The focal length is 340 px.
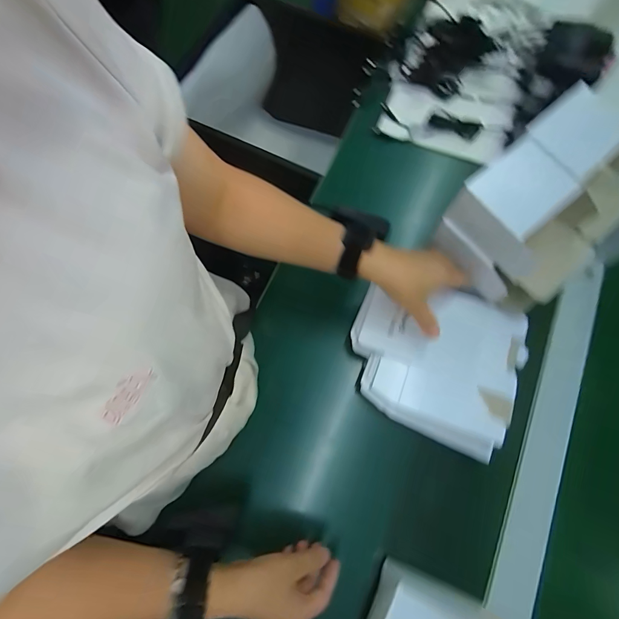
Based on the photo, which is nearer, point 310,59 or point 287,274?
point 287,274

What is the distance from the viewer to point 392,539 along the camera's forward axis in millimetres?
414

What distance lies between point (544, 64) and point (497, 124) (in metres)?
0.112

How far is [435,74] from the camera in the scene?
61.6cm

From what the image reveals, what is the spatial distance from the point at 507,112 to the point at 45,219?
71.0 centimetres

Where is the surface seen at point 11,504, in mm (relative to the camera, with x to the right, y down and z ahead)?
(-135, 89, 156)

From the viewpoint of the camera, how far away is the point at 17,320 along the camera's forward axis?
0.148 meters

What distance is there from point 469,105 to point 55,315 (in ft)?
2.324

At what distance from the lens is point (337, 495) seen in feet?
1.438

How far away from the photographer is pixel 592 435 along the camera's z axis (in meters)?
0.675

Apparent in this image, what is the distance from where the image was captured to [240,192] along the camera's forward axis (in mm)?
329

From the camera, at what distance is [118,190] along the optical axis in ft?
0.571

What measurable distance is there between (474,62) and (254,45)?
0.504m

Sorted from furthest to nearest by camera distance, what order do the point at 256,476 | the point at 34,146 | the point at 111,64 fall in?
the point at 256,476 → the point at 111,64 → the point at 34,146

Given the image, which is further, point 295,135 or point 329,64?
point 295,135

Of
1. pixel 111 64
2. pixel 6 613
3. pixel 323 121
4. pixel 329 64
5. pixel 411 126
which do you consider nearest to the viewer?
pixel 111 64

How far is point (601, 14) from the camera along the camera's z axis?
2.347ft

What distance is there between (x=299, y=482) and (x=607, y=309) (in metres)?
0.615

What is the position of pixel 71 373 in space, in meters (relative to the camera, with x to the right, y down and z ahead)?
(-0.118, 0.032, 0.170)

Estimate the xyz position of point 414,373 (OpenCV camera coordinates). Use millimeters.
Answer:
(130, 79, 425)

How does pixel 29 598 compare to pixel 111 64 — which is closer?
pixel 111 64

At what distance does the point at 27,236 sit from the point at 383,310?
373mm

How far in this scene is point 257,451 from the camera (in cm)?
45.0
